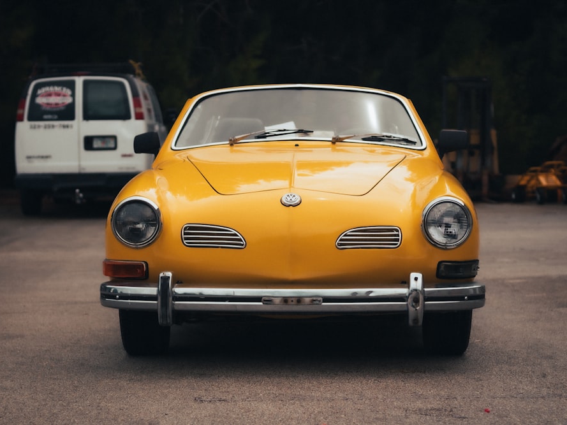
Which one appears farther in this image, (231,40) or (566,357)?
(231,40)

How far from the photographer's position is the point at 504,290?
27.3 ft

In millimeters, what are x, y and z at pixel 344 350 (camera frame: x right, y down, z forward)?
(340, 778, 6012)

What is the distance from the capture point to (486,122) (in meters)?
19.5

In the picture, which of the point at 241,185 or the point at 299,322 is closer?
the point at 241,185

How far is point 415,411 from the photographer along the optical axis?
15.2ft

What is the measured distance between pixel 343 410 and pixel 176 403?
76 cm

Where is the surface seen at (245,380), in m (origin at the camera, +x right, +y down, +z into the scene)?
(-0.19, 0.83, 5.28)

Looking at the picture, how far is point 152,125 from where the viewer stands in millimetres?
15891

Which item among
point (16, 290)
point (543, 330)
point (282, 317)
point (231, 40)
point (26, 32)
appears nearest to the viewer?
point (282, 317)

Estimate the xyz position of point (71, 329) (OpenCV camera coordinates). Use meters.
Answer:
(-1.35, 0.74, 6.78)

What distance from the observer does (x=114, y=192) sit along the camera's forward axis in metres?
16.0

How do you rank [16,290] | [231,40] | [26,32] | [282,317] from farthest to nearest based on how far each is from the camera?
[231,40]
[26,32]
[16,290]
[282,317]

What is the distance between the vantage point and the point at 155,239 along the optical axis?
212 inches

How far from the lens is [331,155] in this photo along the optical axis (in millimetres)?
6199

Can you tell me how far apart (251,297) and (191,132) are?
6.56 feet

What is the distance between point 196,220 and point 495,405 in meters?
1.73

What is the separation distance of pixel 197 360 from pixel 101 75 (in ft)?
33.5

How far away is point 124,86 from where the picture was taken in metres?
15.4

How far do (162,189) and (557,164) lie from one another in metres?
15.3

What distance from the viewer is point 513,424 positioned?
4.44m

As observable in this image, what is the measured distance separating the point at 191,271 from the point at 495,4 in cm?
2999
